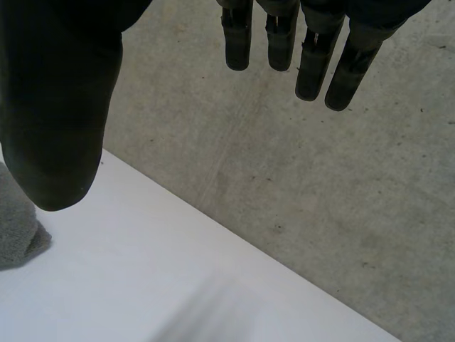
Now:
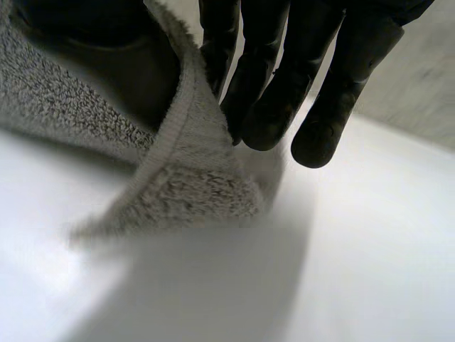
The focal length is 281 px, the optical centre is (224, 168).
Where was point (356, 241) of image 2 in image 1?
out of view
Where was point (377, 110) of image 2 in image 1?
[325, 278]
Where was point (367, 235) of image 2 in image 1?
out of view
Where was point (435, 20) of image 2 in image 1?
[364, 223]
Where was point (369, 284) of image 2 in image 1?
out of view
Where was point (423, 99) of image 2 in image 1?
[359, 277]
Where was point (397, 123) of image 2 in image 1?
[341, 292]
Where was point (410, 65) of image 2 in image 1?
[349, 250]
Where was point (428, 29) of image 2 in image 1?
[360, 227]
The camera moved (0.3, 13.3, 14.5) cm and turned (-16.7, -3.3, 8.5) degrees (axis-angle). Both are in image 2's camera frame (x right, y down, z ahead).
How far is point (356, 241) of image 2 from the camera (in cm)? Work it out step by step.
In image 1: out of view, so can't triangulate
Depth by eye ≈ 29.4 cm
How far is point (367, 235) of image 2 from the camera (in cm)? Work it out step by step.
In image 1: out of view, so can't triangulate
Depth by eye ≈ 30.5 cm
